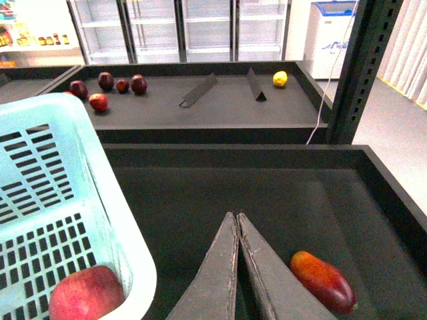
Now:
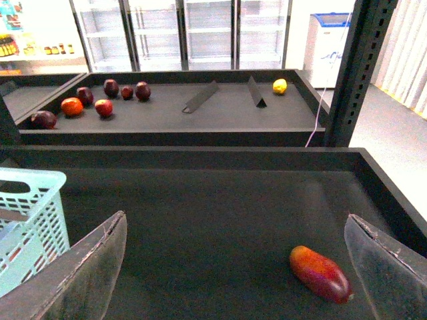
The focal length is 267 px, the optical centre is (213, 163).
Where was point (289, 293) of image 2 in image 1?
hidden
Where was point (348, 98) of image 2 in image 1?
[352, 93]
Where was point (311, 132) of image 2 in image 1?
[313, 128]
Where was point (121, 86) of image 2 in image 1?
[116, 79]
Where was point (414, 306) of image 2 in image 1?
on the gripper
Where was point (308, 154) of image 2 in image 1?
[310, 152]
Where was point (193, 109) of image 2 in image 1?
[191, 103]
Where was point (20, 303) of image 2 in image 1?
on the gripper
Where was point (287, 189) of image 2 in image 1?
[287, 189]
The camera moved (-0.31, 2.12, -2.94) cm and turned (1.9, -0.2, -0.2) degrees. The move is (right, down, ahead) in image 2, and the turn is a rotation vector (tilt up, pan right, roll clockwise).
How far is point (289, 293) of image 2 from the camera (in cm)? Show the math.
In image 1: hidden, so can't triangulate
Depth by eye ≈ 48.3 cm
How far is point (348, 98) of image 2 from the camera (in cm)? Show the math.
In image 1: (352, 93)
Lens distortion: small
With the camera's turn undone = (352, 93) rotated by (-1.9, 0.2, 0.2) degrees = (352, 103)
Disparity in y = 103 - 98 = 5 px, too small to triangulate
Depth by eye ≈ 71.1 cm
